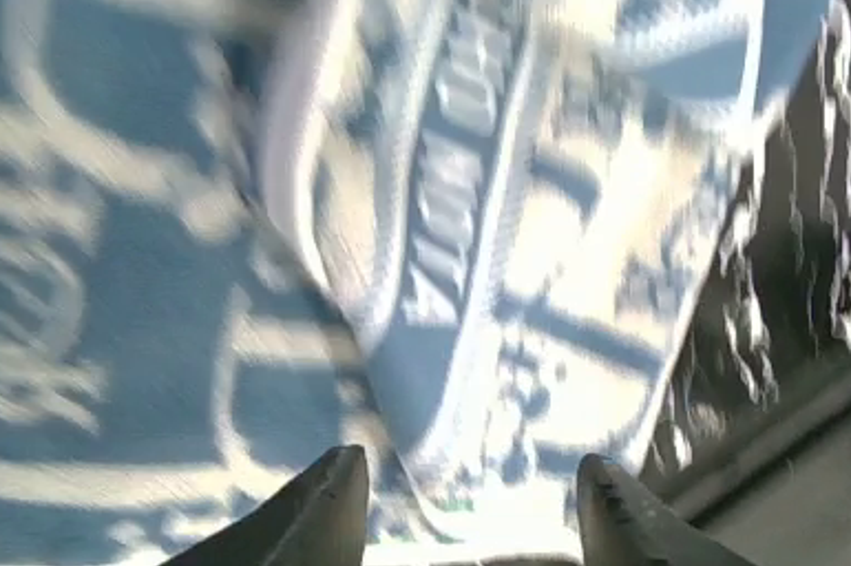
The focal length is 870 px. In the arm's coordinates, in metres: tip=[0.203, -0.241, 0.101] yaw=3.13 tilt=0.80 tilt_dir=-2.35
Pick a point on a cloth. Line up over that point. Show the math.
Cloth: at (211, 153)
Spot straight below the gripper: (265, 344)
Gap right in the picture: about -0.011 m
Gap up in the picture: about 0.048 m
Picture right, in the arm's axes = (cos(yaw), sin(yaw)) = (cos(3.13), sin(3.13)) = (-1.000, 0.012)
Picture up, in the arm's axes = (-sin(yaw), cos(yaw)) = (-0.012, -1.000)
Move = gap right * picture right + gap up * picture up = -0.011 * (-1.000, 0.012) + 0.048 * (-0.012, -1.000) = (0.010, -0.048) m
New position = tip + move = (0.203, -0.241) + (0.010, -0.048) = (0.213, -0.289) m
Distance to move = sqrt(0.010^2 + (-0.048)^2) = 0.049 m
Lined up to begin with (within 0.02 m)? 0.049 >= 0.02, so no
